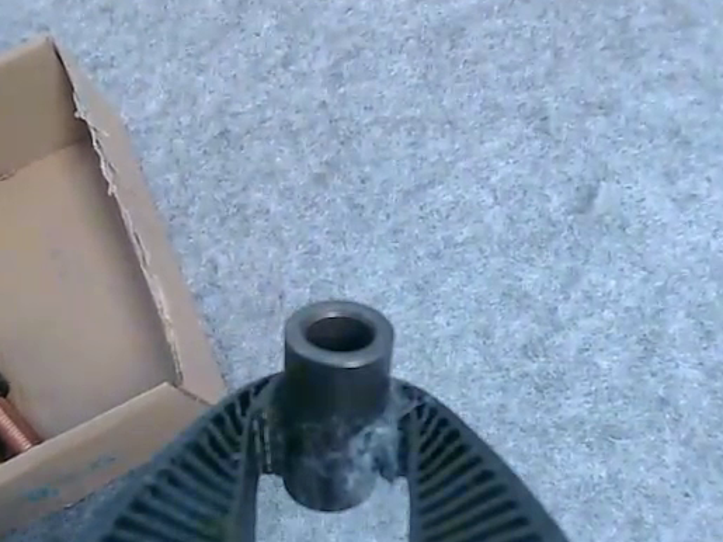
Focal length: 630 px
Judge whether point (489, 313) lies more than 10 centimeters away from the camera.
Yes.

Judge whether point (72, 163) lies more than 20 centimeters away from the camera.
Yes.

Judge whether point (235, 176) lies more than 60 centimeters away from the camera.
No.

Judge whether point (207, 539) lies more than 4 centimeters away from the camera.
Yes.

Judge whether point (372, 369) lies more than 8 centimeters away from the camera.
Yes.

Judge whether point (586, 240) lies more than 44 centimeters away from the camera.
No.

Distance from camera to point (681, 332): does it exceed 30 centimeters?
No.

